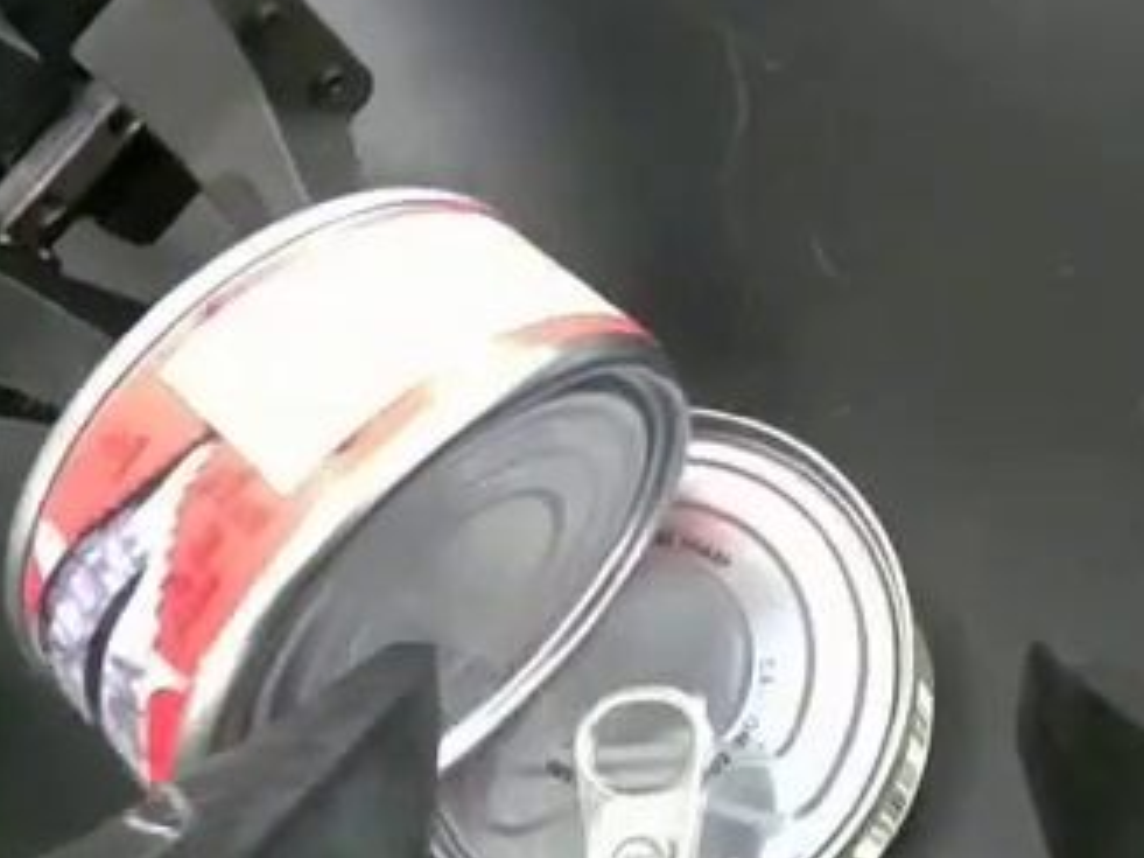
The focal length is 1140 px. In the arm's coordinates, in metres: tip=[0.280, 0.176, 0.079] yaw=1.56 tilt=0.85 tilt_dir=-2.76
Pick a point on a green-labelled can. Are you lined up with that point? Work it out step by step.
Green-labelled can: at (739, 775)
Going straight down, the gripper lands at: (892, 788)
Offset right in the picture ≈ -0.020 m
Offset up in the picture ≈ 0.002 m
Picture right, in the arm's axes = (cos(yaw), sin(yaw)) = (cos(1.56), sin(1.56)) = (0.011, 1.000)
Picture up, in the arm's axes = (-sin(yaw), cos(yaw)) = (-1.000, 0.011)
Move = offset right × picture right + offset up × picture up = -0.020 × (0.011, 1.000) + 0.002 × (-1.000, 0.011) = (-0.002, -0.020) m
Goal = tip + move = (0.280, 0.176) + (-0.002, -0.020) = (0.278, 0.156) m
Distance to move = √((-0.002)² + (-0.020)²) = 0.02010 m
Lined up (within 0.02 m)? 0.02010 ≥ 0.02, so no
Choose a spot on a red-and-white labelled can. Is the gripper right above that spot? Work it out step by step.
Red-and-white labelled can: at (323, 411)
Going straight down, the gripper lands at: (892, 788)
Offset right in the picture ≈ -0.034 m
Offset up in the picture ≈ 0.025 m
Picture right, in the arm's axes = (cos(yaw), sin(yaw)) = (cos(1.56), sin(1.56)) = (0.011, 1.000)
Picture up, in the arm's axes = (-sin(yaw), cos(yaw)) = (-1.000, 0.011)
Move = offset right × picture right + offset up × picture up = -0.034 × (0.011, 1.000) + 0.025 × (-1.000, 0.011) = (-0.025, -0.034) m
Goal = tip + move = (0.280, 0.176) + (-0.025, -0.034) = (0.255, 0.142) m
Distance to move = √((-0.025)² + (-0.034)²) = 0.042 m
Lined up (within 0.02 m)? 0.042 ≥ 0.02, so no
